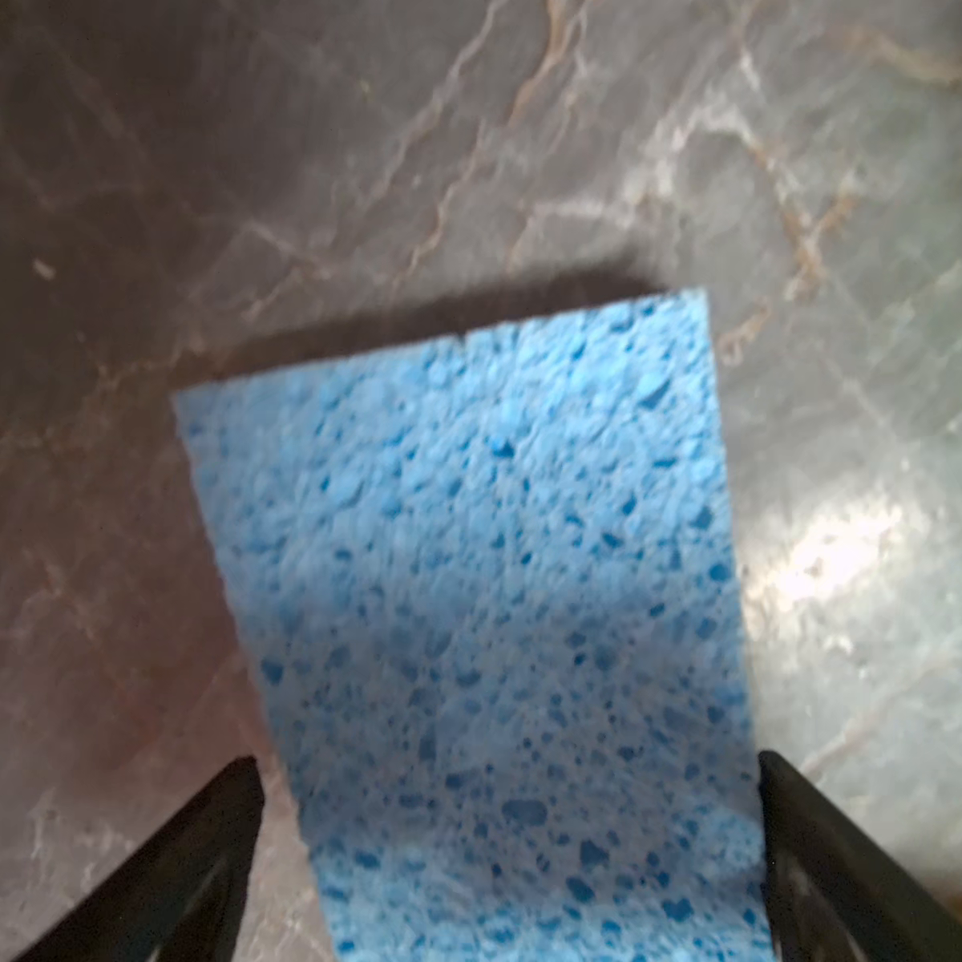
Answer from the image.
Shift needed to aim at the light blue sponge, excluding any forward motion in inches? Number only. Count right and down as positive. [0, -2]
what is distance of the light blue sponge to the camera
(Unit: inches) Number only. 3
